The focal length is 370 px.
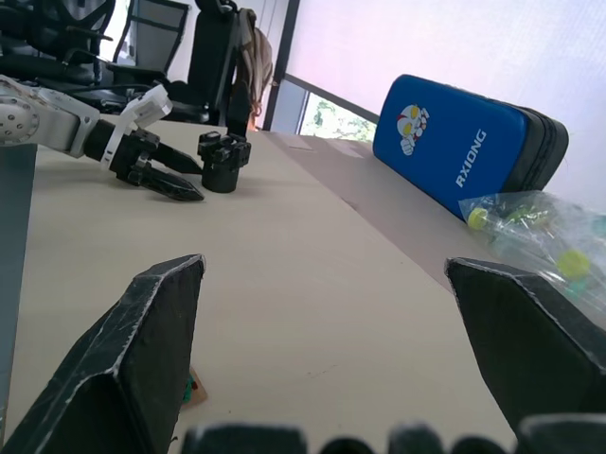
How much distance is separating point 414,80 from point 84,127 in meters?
0.61

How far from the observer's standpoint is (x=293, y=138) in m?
0.81

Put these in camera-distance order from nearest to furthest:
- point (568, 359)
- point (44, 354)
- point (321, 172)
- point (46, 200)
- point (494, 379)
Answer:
point (568, 359), point (494, 379), point (44, 354), point (46, 200), point (321, 172)

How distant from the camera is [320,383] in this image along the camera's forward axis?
0.849ft

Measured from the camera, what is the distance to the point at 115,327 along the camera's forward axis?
0.06 metres

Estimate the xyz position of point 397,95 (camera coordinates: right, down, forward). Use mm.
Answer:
(200, -278, 797)

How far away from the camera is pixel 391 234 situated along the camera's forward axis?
1.672 feet

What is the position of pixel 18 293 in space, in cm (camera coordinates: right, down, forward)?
(-20.8, 5.1, 26.7)

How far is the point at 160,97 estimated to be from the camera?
0.43 metres

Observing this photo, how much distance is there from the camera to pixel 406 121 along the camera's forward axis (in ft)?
2.50

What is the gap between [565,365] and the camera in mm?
62

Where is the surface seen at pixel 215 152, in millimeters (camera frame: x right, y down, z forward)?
(-110, -88, 461)

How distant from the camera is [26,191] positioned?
1.234ft

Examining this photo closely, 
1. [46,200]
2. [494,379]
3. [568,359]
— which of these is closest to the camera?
[568,359]

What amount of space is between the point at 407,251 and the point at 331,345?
0.22 m

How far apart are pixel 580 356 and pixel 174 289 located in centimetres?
7.8

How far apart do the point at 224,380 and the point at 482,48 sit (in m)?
1.08

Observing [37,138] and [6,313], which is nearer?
[6,313]

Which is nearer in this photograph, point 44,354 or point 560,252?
point 44,354

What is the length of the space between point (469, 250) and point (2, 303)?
525mm

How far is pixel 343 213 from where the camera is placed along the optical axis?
1.737ft

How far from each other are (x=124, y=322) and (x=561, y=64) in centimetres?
105.6

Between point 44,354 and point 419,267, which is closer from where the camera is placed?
point 44,354
